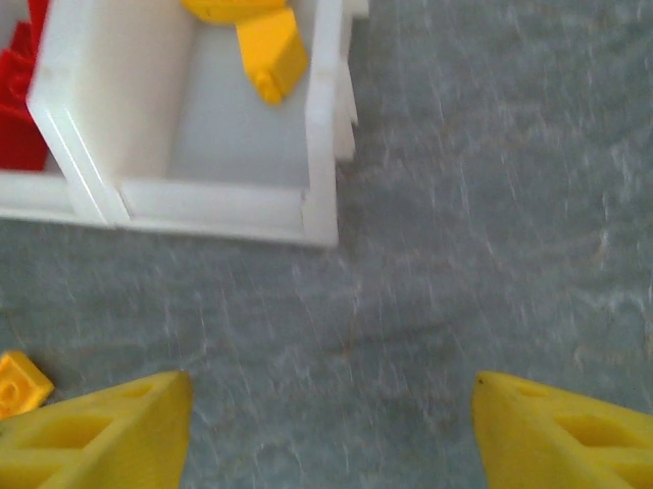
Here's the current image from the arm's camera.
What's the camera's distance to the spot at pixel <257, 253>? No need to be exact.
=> Around 222 millimeters
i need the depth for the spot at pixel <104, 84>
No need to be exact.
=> Around 176 millimeters
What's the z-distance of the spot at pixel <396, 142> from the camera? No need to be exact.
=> Around 220 millimeters
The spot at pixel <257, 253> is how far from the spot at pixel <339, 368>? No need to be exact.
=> Around 76 millimeters
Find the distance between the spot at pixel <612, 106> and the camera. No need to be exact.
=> Around 204 millimeters
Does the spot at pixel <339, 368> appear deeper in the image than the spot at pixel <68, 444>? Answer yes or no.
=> Yes
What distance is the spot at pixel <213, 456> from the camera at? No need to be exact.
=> Around 206 millimeters
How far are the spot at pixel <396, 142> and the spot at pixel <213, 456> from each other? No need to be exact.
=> Around 194 millimeters
